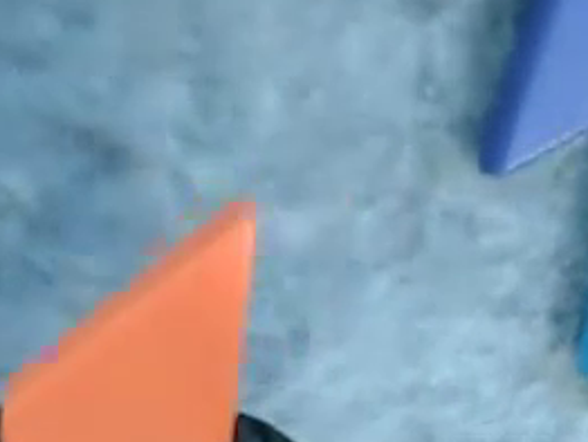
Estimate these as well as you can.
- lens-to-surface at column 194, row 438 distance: 114mm
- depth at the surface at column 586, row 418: 163mm
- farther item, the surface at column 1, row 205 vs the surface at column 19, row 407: the surface at column 1, row 205
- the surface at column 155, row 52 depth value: 138mm
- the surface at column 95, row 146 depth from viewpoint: 142mm
